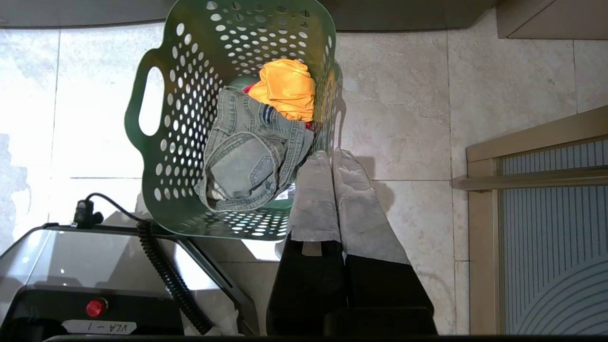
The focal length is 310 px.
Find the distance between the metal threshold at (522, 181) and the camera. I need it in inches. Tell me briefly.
The estimated depth of the metal threshold at (522, 181) from the camera is 19.2 in.
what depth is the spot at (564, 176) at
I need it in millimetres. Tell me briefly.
The distance between the lens and the spot at (564, 176) is 408 mm.
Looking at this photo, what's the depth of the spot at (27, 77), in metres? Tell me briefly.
The spot at (27, 77) is at a depth of 0.762 m.
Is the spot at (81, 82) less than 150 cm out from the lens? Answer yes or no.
Yes.
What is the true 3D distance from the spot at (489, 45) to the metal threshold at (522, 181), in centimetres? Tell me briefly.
Going straight from the spot at (489, 45) to the metal threshold at (522, 181) covers 47.8 cm.
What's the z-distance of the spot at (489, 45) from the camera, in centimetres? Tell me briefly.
Along the camera's viewing axis, the spot at (489, 45) is 79.3 cm out.
